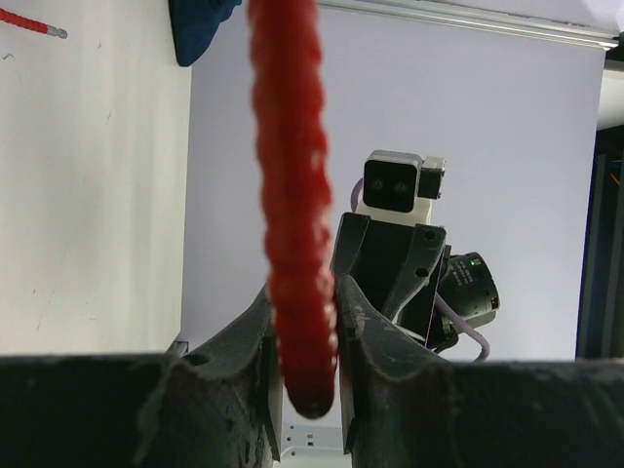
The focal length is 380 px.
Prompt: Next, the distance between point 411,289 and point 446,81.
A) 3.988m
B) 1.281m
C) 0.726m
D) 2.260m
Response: C

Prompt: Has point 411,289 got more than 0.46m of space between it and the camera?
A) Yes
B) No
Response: B

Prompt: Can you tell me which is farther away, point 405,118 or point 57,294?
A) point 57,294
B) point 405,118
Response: B

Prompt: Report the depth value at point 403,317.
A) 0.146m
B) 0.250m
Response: B

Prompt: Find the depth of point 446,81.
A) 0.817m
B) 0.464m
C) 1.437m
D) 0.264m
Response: A

